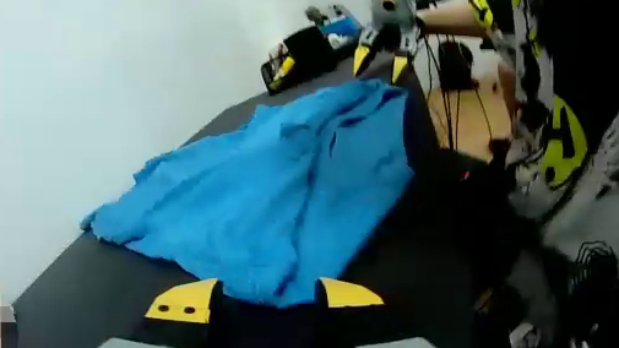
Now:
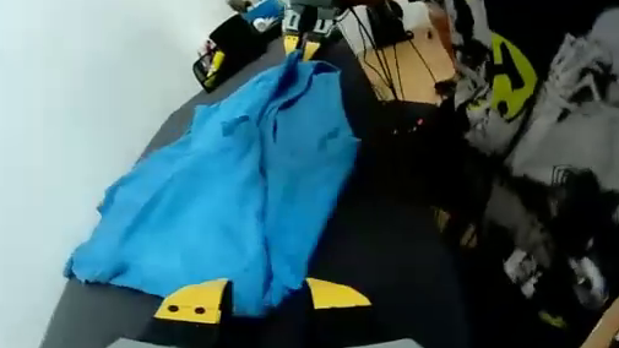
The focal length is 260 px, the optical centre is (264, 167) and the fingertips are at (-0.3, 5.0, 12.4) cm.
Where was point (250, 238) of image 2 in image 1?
[283, 237]
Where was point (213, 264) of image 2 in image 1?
[240, 252]
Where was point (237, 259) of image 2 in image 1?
[265, 253]
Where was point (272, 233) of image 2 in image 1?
[306, 238]
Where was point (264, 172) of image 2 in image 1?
[311, 180]
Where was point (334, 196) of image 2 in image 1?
[376, 218]
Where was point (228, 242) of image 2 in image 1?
[259, 235]
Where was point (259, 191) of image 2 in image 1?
[302, 197]
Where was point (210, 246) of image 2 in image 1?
[240, 235]
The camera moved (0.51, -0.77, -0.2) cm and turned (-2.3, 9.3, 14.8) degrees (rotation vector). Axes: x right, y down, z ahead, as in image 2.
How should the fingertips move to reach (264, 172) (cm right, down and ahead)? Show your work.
Same point in image 1: (311, 180)
Lens distortion: small
Without the rotation = (311, 180) rotated by (2.3, -9.3, -14.8) degrees = (269, 163)
Disparity in y = 163 - 172 = -9 px, too small to triangulate
Depth: about 21.1 cm
Right of the camera = (x - centre x) * depth / focal length = (264 - 264) * 21.1 / 260 = 0.0 cm
Down from the camera = (y - centre y) * depth / focal length = (172 - 167) * 21.1 / 260 = 0.4 cm
From the fingertips = (right, down, depth) - fingertips = (0.0, 0.4, 21.1) - (-0.3, 5.0, 12.4) = (0.3, -4.6, 8.7) cm
If I closed now, would that point be between the fingertips? no
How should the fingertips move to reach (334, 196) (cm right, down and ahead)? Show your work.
Same point in image 1: (376, 218)
Lens distortion: small
Without the rotation = (376, 218) rotated by (2.3, -9.3, -14.8) degrees = (336, 182)
Disparity in y = 182 - 196 = -14 px
Pixels from centre = 182 - 167 = 15 px
Depth = (focal length * move down - pixels from centre * move ahead) / disparity = (260 * (-0.77) - 15 * (-0.2)) / (-14) = (-200.2 - (-3)) / (-14) = -197.2 / (-14) = 14.1 cm
Right of the camera = (x - centre x) * depth / focal length = (334 - 264) * 14.1 / 260 = 3.8 cm
Down from the camera = (y - centre y) * depth / focal length = (196 - 167) * 14.1 / 260 = 1.6 cm
From the fingertips = (right, down, depth) - fingertips = (3.8, 1.6, 14.1) - (-0.3, 5.0, 12.4) = (4.1, -3.4, 1.7) cm
If I closed now, would that point be between the fingertips? no
